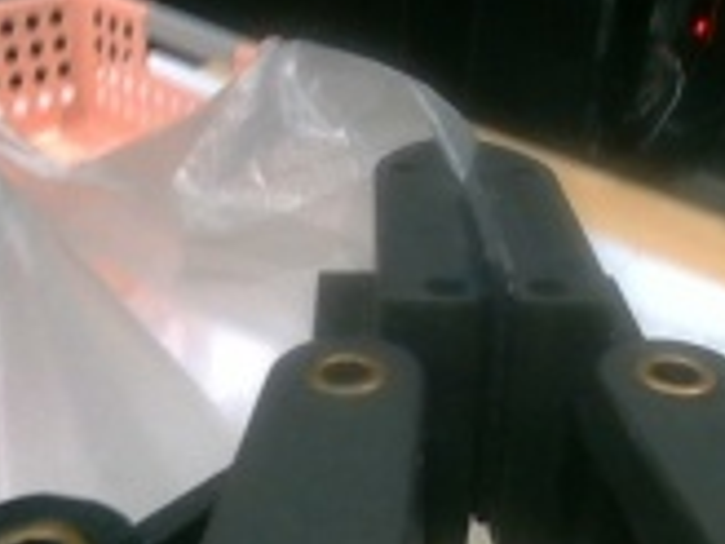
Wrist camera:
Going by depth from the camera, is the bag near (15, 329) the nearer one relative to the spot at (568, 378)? Nope.
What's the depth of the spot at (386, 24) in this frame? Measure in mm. 1581
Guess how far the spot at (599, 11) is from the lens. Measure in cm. 171.7
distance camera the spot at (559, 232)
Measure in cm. 8.9
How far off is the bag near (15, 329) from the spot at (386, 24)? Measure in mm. 1504
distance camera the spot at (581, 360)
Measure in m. 0.078
